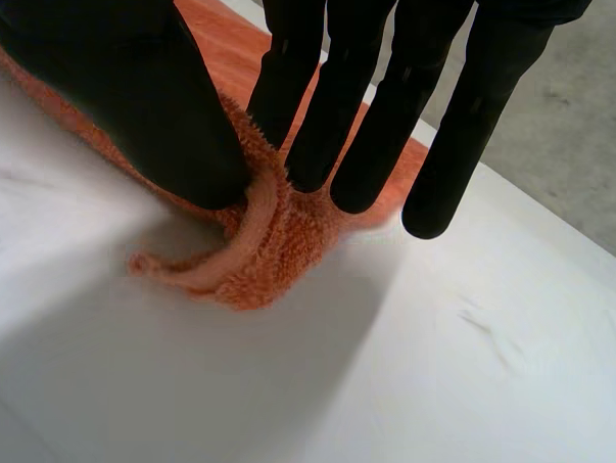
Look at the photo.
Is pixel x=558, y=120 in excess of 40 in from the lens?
no

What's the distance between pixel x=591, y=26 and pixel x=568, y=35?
0.8 in

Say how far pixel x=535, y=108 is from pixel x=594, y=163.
3.8 in

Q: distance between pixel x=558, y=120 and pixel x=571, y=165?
2.3 in

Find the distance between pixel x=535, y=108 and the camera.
19.2 in

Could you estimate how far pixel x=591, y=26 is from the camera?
17.2 in

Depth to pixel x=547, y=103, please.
19.0 in

